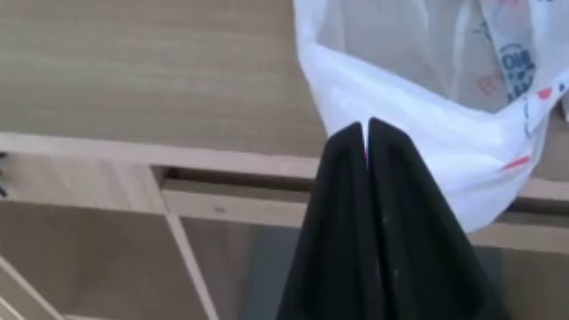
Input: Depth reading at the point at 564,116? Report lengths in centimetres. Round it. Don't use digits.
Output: thirty-six centimetres
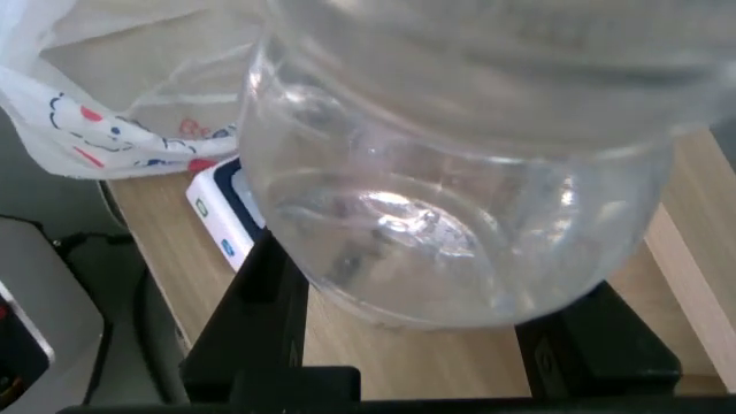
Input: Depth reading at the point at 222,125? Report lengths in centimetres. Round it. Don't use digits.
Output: forty-one centimetres
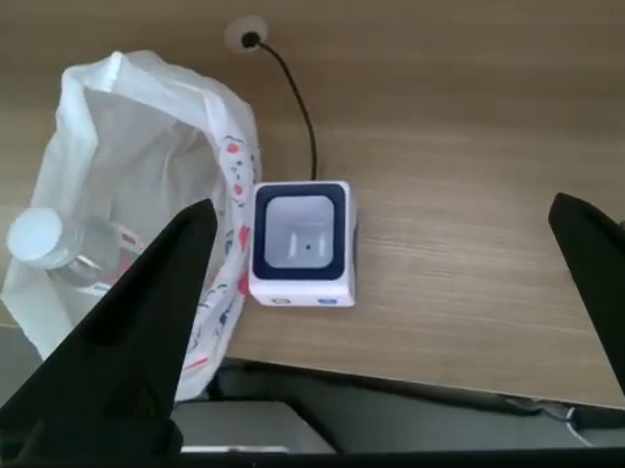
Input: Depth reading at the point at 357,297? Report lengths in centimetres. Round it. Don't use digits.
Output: forty-four centimetres
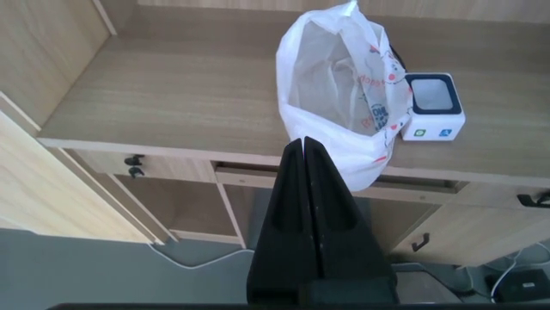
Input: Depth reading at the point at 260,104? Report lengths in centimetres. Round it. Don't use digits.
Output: forty centimetres
